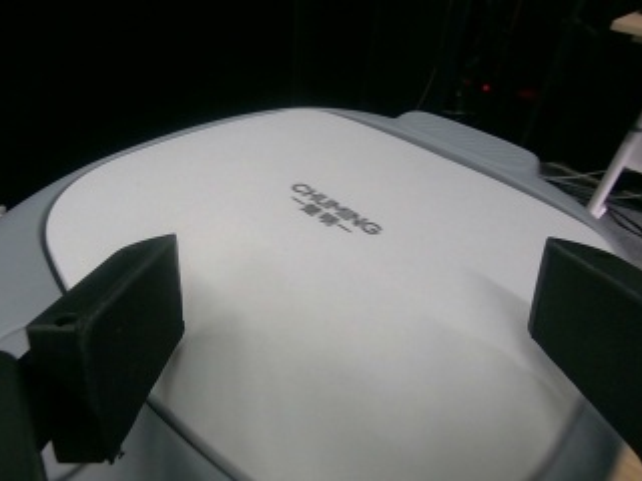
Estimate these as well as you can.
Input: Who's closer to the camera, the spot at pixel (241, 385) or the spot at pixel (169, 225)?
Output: the spot at pixel (241, 385)
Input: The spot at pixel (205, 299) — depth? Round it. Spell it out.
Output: eleven centimetres
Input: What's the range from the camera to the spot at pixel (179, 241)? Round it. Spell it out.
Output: thirteen centimetres
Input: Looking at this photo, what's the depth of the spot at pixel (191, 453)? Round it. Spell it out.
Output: nine centimetres
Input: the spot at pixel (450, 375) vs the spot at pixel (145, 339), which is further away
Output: the spot at pixel (450, 375)
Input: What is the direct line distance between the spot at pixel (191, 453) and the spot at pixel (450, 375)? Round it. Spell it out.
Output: six centimetres
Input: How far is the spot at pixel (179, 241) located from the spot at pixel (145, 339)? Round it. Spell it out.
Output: six centimetres
